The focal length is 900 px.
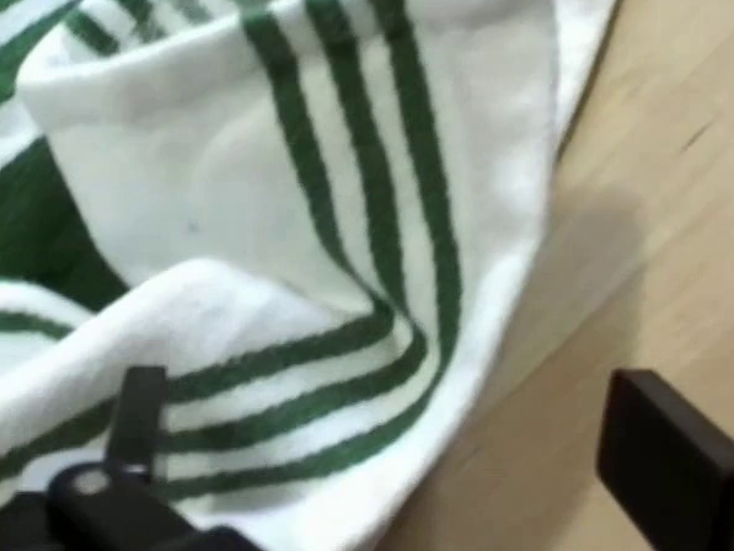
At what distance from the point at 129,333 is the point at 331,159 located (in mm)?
52

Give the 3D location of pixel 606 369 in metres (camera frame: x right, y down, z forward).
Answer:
(0.055, 0.022, 0.224)

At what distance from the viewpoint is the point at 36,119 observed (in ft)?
0.638

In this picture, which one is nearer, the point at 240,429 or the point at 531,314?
the point at 240,429

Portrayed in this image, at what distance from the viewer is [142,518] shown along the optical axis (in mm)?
105

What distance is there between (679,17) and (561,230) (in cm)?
5.6

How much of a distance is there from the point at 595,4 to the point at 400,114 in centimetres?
7.4

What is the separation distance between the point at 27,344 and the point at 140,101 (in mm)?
62

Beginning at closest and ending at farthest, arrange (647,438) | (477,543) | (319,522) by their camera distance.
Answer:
1. (647,438)
2. (319,522)
3. (477,543)

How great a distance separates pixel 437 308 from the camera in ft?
0.624

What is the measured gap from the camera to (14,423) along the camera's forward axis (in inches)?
6.23

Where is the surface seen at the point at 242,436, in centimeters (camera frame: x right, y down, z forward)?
(-2.5, 3.2, 17.6)

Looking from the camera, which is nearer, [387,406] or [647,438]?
[647,438]

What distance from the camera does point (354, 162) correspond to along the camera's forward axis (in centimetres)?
18.0

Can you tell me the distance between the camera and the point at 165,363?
0.548 feet

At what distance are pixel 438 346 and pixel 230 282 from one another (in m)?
0.047

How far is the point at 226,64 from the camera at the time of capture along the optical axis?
175mm

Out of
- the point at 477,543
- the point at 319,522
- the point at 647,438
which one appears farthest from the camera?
the point at 477,543

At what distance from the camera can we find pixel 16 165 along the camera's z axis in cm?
20.3

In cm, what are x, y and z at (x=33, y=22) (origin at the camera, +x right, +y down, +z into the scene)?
(-7.9, -6.0, 20.7)

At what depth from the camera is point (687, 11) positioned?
9.01 inches

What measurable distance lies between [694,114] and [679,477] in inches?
4.35

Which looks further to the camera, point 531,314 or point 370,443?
point 531,314
